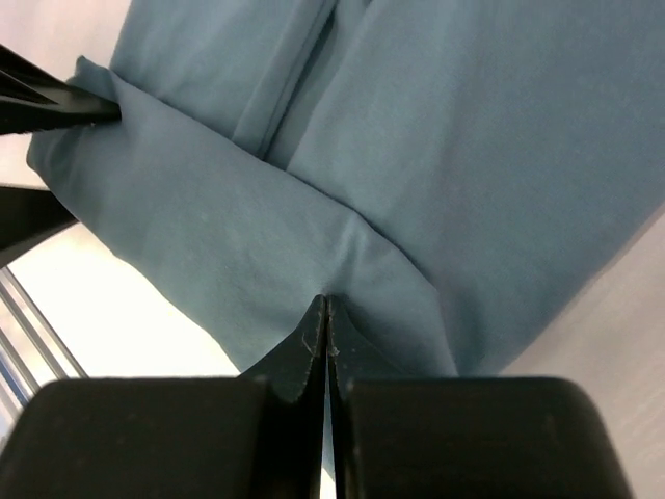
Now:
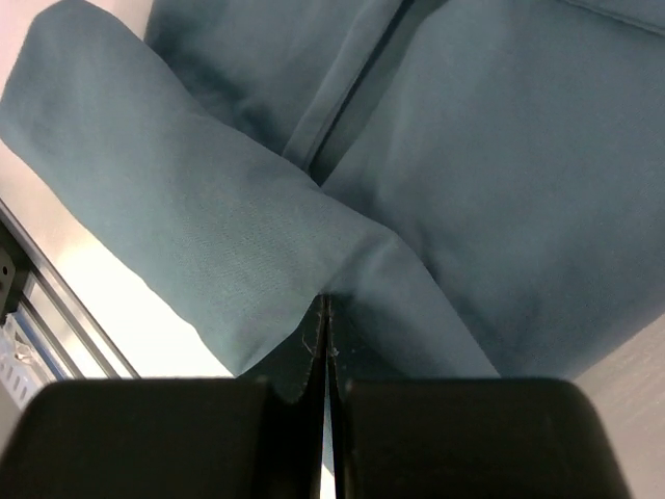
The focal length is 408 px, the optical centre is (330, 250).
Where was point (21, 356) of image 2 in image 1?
out of view
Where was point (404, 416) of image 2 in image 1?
on the gripper
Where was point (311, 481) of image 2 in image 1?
on the gripper
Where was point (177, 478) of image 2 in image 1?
on the gripper
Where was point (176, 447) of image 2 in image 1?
on the gripper
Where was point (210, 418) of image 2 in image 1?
on the gripper
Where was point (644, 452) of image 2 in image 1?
hidden
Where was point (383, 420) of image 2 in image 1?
on the gripper
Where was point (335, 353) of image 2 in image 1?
on the gripper
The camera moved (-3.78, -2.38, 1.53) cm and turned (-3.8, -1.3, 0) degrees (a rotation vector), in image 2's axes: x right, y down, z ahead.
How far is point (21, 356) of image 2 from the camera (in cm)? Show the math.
Same point in image 1: out of view, so can't triangulate
Depth ≈ 30.1 cm
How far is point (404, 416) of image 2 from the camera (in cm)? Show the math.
Same point in image 1: it moves with the camera, so can't triangulate
Depth ≈ 3.2 cm
